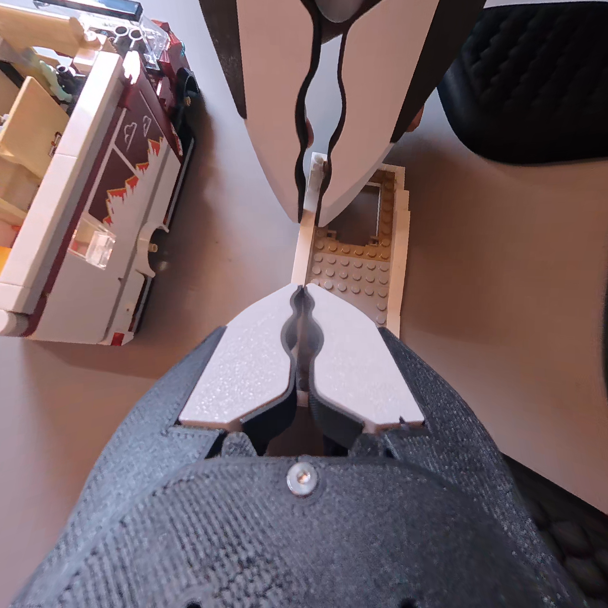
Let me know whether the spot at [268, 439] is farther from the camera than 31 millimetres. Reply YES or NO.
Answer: YES
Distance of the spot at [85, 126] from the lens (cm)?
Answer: 9.3 centimetres
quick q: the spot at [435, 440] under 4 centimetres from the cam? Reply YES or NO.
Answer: NO
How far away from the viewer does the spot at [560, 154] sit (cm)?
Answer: 18.0 centimetres
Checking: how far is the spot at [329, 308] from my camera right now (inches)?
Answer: 4.2 inches
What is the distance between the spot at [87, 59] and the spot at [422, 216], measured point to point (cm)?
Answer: 18.3 centimetres
